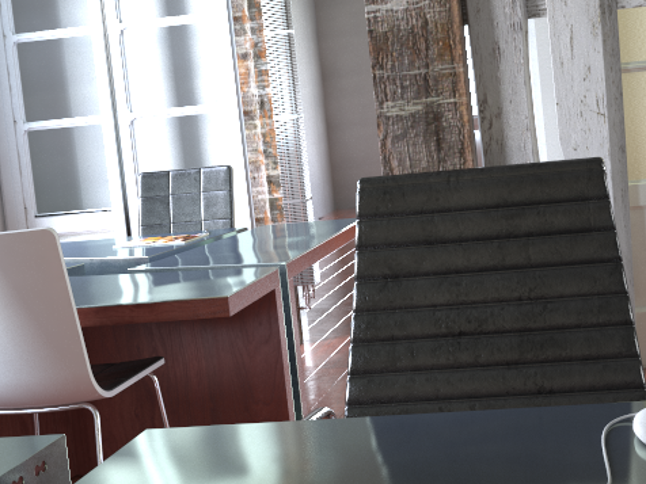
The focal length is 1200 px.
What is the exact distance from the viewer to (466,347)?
195 centimetres

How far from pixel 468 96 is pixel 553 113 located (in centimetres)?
32

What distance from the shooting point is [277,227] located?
16.2 feet

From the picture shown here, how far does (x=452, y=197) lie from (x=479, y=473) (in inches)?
28.3

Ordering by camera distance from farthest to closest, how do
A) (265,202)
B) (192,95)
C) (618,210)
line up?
1. (192,95)
2. (265,202)
3. (618,210)

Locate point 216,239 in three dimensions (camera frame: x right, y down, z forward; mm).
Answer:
(-417, -14, 4834)

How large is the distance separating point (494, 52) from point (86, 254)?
277cm

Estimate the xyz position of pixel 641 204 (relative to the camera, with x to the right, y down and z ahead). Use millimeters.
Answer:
(1212, -142, 4493)

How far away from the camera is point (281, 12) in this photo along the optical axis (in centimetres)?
557

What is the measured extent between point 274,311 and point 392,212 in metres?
1.75

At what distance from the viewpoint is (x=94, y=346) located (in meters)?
4.01

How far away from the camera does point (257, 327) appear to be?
3756mm

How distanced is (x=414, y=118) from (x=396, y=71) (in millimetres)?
96

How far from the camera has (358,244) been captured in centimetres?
202

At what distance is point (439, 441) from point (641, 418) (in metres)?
0.25

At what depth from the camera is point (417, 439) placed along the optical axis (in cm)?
150

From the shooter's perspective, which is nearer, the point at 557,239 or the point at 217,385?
the point at 557,239

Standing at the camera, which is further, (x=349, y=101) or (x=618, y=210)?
(x=349, y=101)

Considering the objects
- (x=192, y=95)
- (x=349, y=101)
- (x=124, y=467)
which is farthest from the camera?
(x=349, y=101)

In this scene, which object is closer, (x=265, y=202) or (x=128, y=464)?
(x=128, y=464)

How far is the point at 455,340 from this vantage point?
1.96m

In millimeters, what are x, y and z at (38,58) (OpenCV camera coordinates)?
(-1455, -948, 6325)

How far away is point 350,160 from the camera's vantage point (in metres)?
12.4
